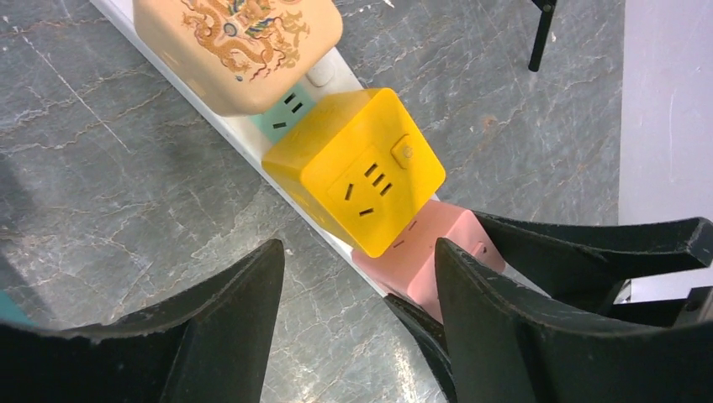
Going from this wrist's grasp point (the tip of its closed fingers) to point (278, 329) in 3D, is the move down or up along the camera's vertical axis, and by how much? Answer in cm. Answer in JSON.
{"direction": "down", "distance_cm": 6.9}

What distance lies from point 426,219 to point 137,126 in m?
0.164

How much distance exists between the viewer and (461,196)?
12.85 inches

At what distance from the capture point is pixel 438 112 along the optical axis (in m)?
0.295

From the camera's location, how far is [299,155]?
0.522 feet

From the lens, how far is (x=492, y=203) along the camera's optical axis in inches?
13.84

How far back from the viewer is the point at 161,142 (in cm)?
19.4

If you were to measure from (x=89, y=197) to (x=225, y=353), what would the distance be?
0.484 feet

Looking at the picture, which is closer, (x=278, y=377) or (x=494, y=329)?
(x=494, y=329)

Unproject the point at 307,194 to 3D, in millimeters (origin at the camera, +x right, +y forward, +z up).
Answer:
(-24, 156, 4)

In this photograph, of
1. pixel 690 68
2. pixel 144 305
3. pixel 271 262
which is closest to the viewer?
pixel 271 262

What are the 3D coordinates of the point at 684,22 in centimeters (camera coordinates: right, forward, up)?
(37.2, 41.6, 20.9)

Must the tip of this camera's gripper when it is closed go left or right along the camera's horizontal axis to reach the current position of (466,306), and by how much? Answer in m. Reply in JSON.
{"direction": "right", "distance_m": 0.032}

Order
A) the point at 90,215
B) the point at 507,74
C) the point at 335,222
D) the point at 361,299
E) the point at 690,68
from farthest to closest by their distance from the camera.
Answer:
the point at 690,68
the point at 507,74
the point at 361,299
the point at 90,215
the point at 335,222

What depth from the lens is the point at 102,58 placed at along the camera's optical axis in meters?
0.174

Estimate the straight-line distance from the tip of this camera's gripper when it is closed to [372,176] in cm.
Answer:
3.4

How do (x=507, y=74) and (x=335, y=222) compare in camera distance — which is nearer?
(x=335, y=222)

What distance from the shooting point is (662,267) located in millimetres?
153

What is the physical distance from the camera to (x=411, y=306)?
0.195 metres

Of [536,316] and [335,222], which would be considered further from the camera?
[335,222]

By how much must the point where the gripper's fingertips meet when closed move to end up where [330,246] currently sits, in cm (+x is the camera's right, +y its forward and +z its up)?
(-2.1, 11.3, -1.3)

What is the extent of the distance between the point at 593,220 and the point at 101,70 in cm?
52.6

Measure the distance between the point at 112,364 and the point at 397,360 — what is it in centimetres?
30.1

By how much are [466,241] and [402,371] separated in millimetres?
178

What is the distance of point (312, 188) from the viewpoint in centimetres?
14.8

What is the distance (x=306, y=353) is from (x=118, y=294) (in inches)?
5.17

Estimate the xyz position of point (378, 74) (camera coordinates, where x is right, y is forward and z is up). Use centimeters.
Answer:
(1.2, 25.9, 9.2)
